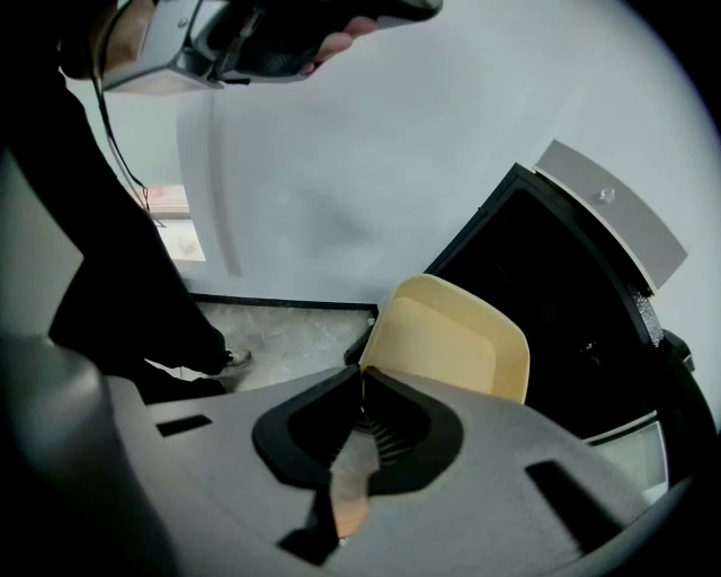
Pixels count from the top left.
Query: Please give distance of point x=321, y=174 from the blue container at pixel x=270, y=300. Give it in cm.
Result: I don't see a blue container.
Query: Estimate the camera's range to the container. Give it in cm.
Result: Roughly 14.7 centimetres.
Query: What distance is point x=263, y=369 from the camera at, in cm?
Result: Around 76.0 centimetres.
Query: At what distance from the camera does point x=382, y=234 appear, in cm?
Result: 69.4 centimetres or so.
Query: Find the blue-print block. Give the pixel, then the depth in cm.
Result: No blue-print block in view, so I can't say.
